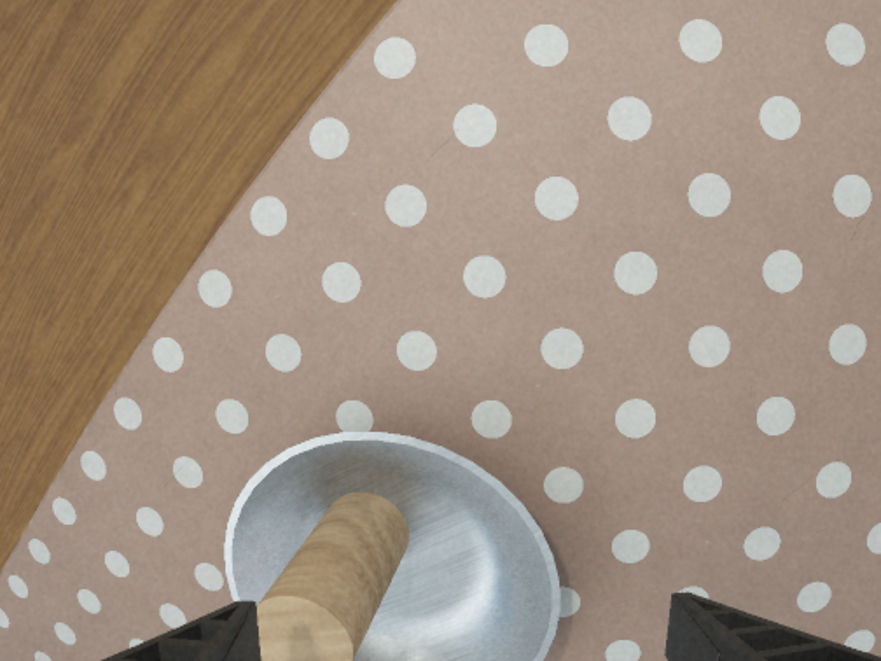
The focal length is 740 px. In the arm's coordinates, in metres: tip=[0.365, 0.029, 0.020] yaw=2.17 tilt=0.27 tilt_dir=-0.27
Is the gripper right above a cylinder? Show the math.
Cylinder: pixel (332, 590)
Spot straight below the gripper: (503, 499)
Gap right in the picture ≈ -0.046 m
Gap up in the picture ≈ -0.014 m
Picture right, in the arm's axes = (cos(yaw), sin(yaw)) = (cos(2.17), sin(2.17)) = (-0.564, 0.826)
Picture up, in the arm's axes = (-sin(yaw), cos(yaw)) = (-0.826, -0.564)
Move = gap right × picture right + gap up × picture up = -0.046 × (-0.564, 0.826) + (-0.014) × (-0.826, -0.564) = (0.038, -0.030) m
New position = tip + move = (0.365, 0.029) + (0.038, -0.030) = (0.403, -0.001) m
Distance to move = √(0.038² + (-0.030)²) = 0.048 m
Lined up (within 0.02 m)? 0.048 ≥ 0.02, so no
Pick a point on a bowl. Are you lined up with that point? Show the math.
Bowl: pixel (444, 586)
Spot straight below the gripper: (503, 499)
Gap right in the picture ≈ -0.024 m
Gap up in the picture ≈ -0.050 m
Picture right, in the arm's axes = (cos(yaw), sin(yaw)) = (cos(2.17), sin(2.17)) = (-0.564, 0.826)
Picture up, in the arm's axes = (-sin(yaw), cos(yaw)) = (-0.826, -0.564)
Move = gap right × picture right + gap up × picture up = -0.024 × (-0.564, 0.826) + (-0.050) × (-0.826, -0.564) = (0.055, 0.008) m
New position = tip + move = (0.365, 0.029) + (0.055, 0.008) = (0.420, 0.037) m
Distance to move = √(0.055² + 0.008²) = 0.056 m
Lined up (within 0.02 m)? 0.056 ≥ 0.02, so no
